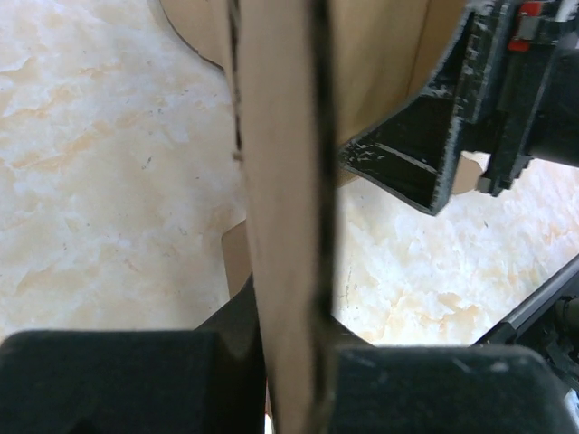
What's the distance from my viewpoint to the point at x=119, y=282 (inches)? 8.9
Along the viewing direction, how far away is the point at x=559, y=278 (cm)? 44.2
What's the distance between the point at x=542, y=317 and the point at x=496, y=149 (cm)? 27.0
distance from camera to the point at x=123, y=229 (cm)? 23.5
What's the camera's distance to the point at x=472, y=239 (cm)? 39.1
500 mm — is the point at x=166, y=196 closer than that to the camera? Yes
